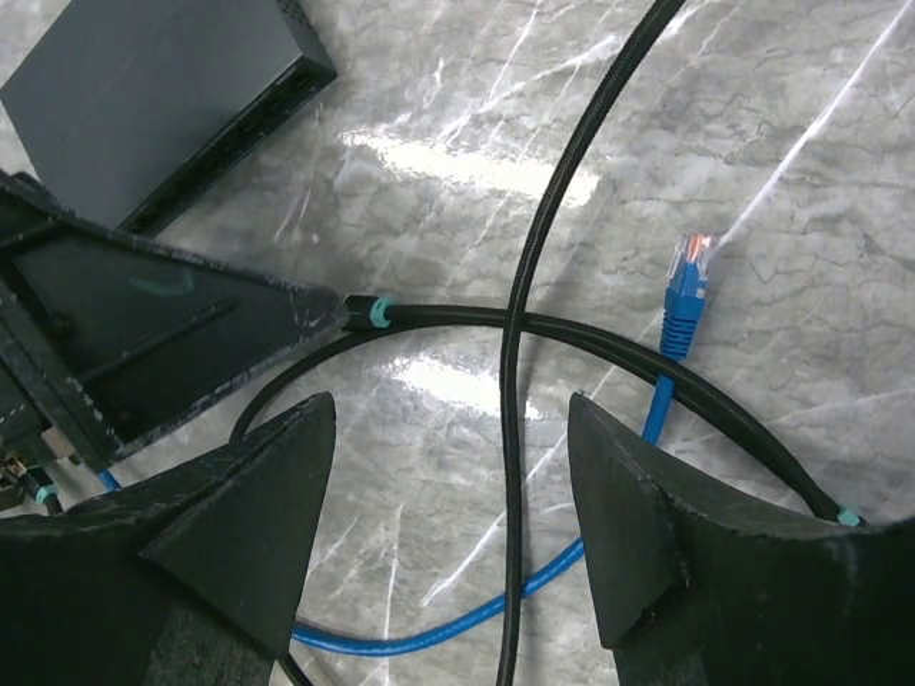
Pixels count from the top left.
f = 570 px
Q: Give the lateral move that would center the gripper on the black rectangular network switch near x=137, y=100.
A: left by 14.4cm
Q: how far forward must the claw go to be level with the black rectangular network switch near x=137, y=100
A: 16.0cm
